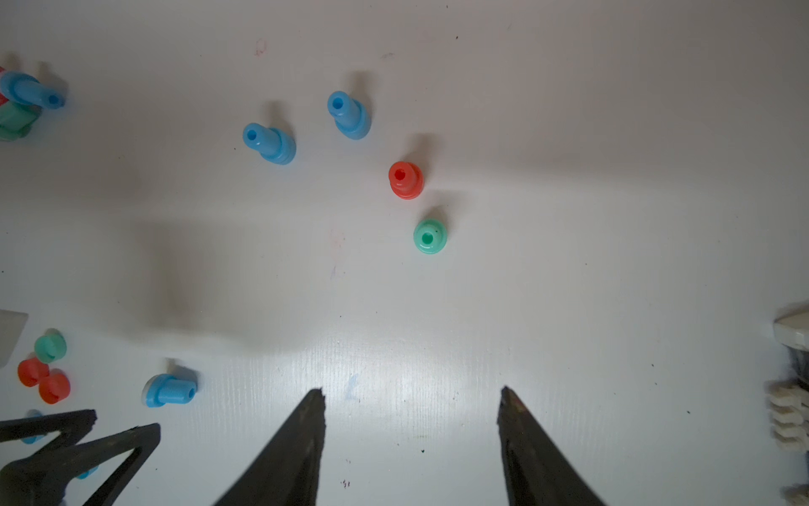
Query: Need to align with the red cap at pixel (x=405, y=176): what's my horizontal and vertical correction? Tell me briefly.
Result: Shift it 5 millimeters left and 41 millimeters up.
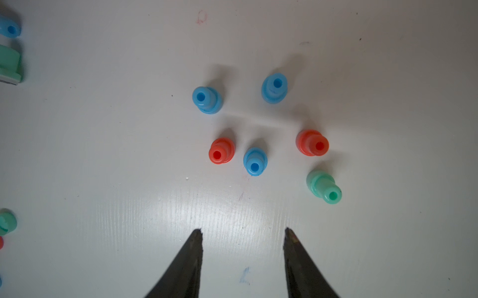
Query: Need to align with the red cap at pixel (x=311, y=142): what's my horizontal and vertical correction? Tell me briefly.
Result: Shift it 62 millimeters right and 21 millimeters up.
